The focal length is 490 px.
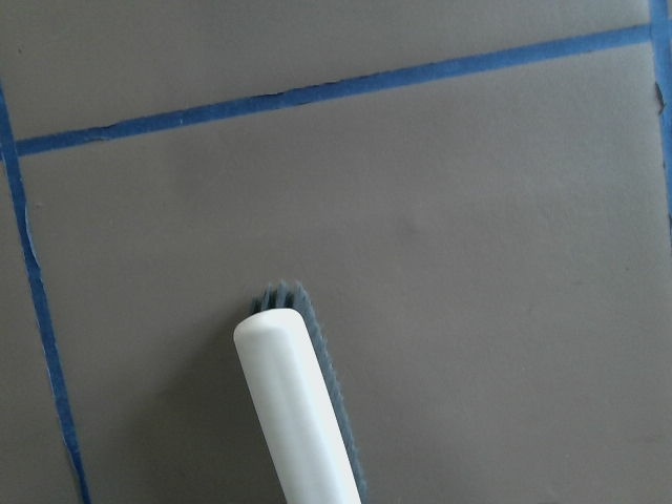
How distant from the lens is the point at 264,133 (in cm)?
30.0

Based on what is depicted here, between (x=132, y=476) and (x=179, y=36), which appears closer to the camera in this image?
(x=179, y=36)

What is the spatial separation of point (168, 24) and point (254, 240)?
0.464 feet

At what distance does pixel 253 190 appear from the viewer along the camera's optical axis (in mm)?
304

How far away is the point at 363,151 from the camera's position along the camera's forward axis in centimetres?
29.8

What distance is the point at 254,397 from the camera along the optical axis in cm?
26.0

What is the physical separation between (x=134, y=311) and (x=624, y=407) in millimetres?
319

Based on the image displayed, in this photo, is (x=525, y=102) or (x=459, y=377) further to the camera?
(x=459, y=377)

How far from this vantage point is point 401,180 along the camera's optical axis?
0.978 ft

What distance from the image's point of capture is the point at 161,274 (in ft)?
1.030

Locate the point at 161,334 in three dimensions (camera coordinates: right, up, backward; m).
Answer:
(-0.116, -0.055, -0.318)

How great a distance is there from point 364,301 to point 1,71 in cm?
27.2

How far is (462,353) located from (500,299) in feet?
0.136

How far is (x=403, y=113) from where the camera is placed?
294mm

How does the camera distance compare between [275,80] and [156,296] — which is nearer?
[275,80]

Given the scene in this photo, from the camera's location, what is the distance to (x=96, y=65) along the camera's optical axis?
0.301 metres

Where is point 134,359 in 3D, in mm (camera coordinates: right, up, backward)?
(-134, -72, -321)

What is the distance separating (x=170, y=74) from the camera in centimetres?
29.9

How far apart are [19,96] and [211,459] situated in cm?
26.6

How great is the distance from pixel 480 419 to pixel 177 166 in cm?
25.1

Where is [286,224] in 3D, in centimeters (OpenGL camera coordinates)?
(-3.2, 1.7, -30.5)
